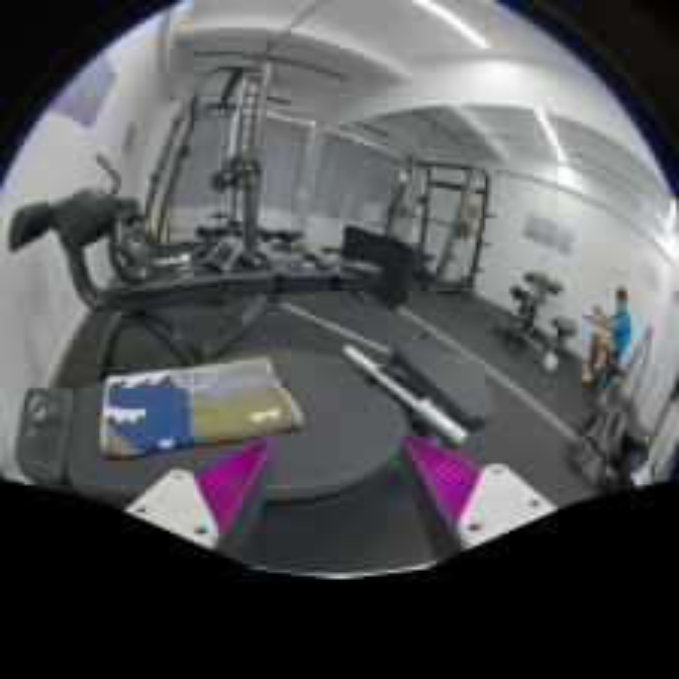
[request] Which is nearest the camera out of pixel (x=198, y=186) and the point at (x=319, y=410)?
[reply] the point at (x=319, y=410)
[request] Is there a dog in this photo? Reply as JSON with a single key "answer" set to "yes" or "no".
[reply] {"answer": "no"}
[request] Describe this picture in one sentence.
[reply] A wide-angle view of a small gym with exercise machines, a folded towel on a padded black bench, and a person in a blue shirt sitting on the right.
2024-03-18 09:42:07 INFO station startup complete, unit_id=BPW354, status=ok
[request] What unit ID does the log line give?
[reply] BPW354
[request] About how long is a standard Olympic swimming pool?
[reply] A standard Olympic swimming pool is 50 metres long.
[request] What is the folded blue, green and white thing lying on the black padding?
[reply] A towel
